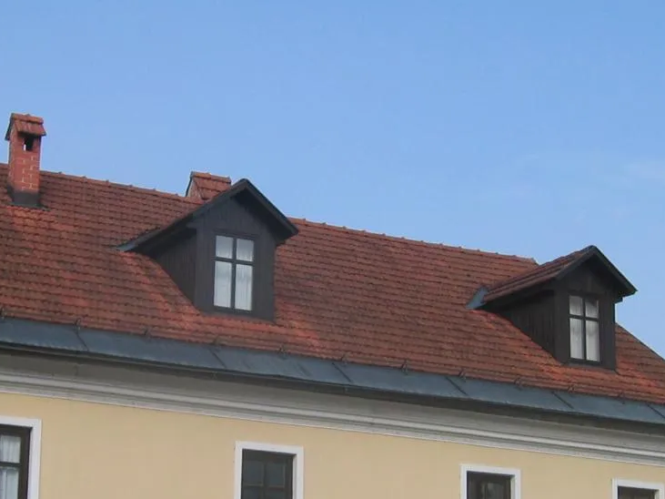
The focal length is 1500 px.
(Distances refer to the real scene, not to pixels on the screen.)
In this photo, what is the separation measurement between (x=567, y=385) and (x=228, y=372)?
6.36 metres

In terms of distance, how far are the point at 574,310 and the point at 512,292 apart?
109cm

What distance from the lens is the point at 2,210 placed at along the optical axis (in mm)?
22561

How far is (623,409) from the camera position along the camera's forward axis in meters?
24.4

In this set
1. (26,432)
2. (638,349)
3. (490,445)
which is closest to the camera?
(26,432)

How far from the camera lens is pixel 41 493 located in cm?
1930

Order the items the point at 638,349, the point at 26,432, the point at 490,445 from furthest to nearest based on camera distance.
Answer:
1. the point at 638,349
2. the point at 490,445
3. the point at 26,432

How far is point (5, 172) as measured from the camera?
23.8 metres

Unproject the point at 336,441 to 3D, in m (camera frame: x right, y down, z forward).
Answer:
(0.05, 2.78, 21.69)

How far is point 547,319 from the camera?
25.5 meters

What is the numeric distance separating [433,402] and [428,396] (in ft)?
0.51

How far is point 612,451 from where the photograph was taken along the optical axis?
24.2 m

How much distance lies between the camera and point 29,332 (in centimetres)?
1948

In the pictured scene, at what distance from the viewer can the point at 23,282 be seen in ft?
67.5

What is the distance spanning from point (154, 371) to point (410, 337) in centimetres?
511

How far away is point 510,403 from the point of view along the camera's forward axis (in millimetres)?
22991

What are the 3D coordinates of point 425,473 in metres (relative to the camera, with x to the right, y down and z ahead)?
(1.39, 3.35, 22.39)

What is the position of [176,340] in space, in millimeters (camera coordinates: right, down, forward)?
(-2179, 1259, 20798)

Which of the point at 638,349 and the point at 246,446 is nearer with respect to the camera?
the point at 246,446

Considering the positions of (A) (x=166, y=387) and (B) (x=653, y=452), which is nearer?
(A) (x=166, y=387)

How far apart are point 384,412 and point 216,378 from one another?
2.81 meters

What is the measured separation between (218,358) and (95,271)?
7.92 ft

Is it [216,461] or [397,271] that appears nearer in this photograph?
[216,461]
